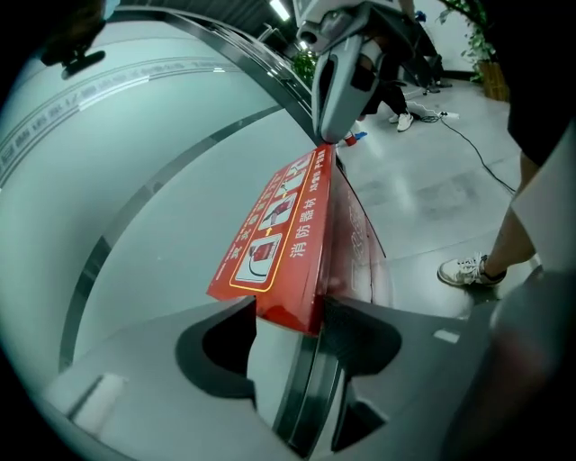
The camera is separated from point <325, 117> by 4.0 inches.
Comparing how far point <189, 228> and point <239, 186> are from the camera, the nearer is point <189, 228>.
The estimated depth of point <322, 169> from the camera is 6.2 inches.
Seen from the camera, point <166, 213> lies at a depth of 9.4 inches.
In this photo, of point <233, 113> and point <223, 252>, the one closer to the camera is point <223, 252>.
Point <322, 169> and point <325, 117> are 2.5 inches apart.
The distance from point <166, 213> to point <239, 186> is 8.7 inches.
